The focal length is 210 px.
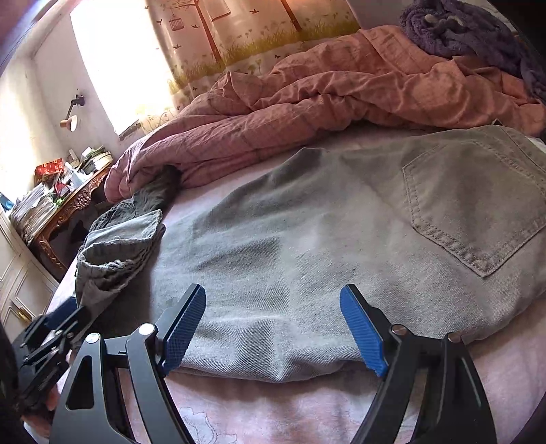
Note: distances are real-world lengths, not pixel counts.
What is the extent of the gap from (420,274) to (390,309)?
0.109ft

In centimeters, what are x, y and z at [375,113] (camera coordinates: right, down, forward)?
(19.3, -21.9, 31.4)

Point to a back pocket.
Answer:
(474,208)

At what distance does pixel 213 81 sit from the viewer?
975mm

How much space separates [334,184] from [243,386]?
0.691 feet

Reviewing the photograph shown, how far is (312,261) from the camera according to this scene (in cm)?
16.3

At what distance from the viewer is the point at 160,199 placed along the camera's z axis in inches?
15.86

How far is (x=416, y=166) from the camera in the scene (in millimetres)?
171

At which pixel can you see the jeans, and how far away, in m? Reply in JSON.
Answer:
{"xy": [307, 232], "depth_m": 0.191}

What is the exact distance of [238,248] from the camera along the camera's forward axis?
0.683 feet

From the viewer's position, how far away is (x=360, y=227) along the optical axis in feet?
0.540

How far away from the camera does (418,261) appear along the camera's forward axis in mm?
117

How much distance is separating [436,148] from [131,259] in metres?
0.386

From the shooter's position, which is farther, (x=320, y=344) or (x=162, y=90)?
(x=162, y=90)

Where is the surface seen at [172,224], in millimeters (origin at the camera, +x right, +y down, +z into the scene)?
(-149, -8, 284)

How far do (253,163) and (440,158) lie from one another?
1.112 ft

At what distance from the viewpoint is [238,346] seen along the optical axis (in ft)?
0.400

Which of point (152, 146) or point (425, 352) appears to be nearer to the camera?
point (425, 352)
